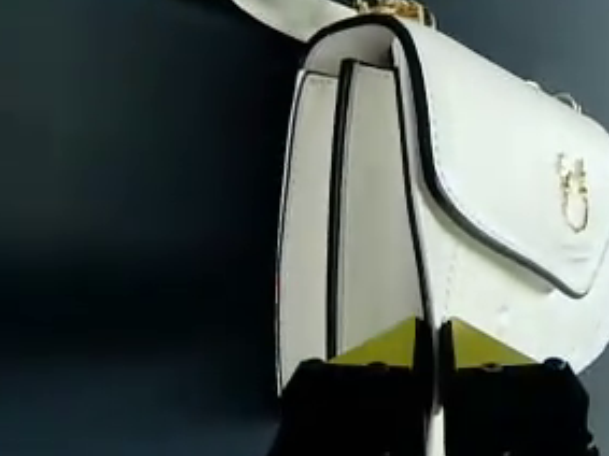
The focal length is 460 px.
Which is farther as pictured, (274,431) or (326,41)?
(274,431)

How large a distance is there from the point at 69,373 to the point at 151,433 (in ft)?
0.115

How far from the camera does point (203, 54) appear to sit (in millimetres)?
146

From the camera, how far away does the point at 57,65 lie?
0.393 feet

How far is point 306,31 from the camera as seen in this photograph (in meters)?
0.159

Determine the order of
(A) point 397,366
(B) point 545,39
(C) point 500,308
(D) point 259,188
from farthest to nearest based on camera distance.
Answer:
(B) point 545,39 → (D) point 259,188 → (C) point 500,308 → (A) point 397,366

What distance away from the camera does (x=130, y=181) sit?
0.137 metres

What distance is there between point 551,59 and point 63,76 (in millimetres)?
307

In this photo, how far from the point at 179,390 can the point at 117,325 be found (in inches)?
1.23

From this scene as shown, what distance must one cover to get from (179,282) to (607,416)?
462 mm

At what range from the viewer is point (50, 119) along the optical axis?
0.397 ft

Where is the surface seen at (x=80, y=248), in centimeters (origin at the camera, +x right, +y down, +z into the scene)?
(-7.1, 0.8, 13.0)

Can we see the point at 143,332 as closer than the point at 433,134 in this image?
No

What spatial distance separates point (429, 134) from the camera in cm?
10.7

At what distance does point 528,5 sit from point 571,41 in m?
0.074

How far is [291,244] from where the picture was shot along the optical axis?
0.153m

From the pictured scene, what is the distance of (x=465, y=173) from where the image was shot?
112 mm

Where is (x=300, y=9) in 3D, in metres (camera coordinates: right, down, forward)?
(-0.005, -0.078, 0.153)

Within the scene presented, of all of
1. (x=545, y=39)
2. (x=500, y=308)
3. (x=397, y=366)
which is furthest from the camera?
(x=545, y=39)

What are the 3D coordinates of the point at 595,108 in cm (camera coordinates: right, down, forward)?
(24.7, -10.0, 32.4)

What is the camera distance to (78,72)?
0.124 m

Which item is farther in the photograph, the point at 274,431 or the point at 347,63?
the point at 274,431

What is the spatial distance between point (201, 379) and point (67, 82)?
0.105m
